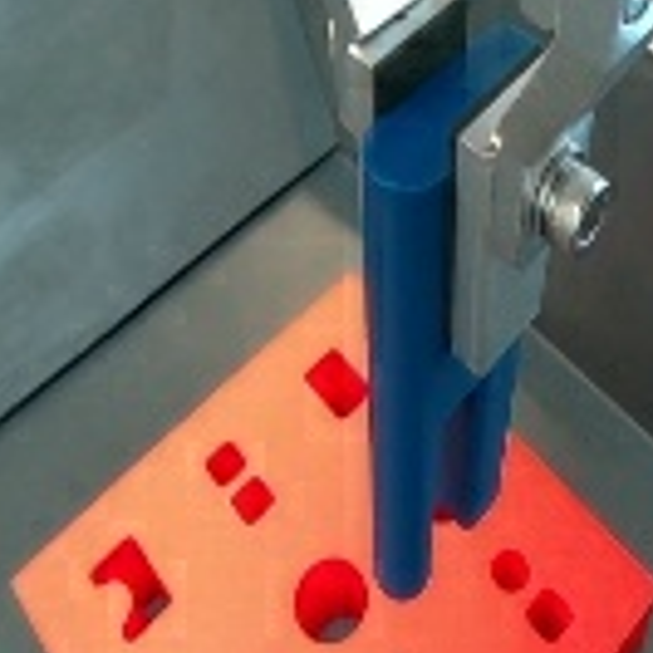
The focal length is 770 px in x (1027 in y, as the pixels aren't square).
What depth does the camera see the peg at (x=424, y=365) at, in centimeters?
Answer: 14.2 cm
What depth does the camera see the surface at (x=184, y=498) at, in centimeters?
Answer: 40.6 cm
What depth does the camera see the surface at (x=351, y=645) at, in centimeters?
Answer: 35.0 cm
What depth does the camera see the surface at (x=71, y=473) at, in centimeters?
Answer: 48.7 cm
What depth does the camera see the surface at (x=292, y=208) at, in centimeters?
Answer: 58.7 cm
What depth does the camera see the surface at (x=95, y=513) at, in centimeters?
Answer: 40.8 cm
